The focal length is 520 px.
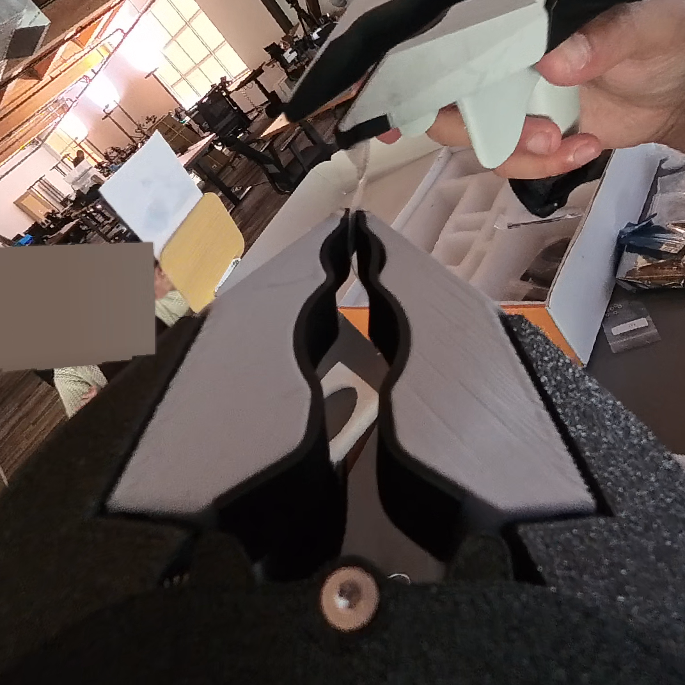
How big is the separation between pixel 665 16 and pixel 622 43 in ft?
0.083

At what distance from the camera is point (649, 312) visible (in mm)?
466

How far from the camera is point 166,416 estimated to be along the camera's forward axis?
79mm

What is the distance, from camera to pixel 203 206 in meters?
1.433

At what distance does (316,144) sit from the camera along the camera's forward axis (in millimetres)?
4057

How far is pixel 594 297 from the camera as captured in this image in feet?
1.574

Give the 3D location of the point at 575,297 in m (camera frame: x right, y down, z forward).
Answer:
(0.209, -0.046, 0.456)

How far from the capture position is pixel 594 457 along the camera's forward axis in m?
0.072

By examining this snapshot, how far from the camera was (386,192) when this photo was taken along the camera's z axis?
2.741 feet

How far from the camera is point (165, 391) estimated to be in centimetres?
8.2

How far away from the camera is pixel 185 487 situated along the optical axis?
70 millimetres

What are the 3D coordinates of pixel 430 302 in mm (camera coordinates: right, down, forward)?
(17, -9, 98)

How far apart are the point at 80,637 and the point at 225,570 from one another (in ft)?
0.047

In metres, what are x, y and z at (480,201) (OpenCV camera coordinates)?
(0.177, -0.188, 0.636)
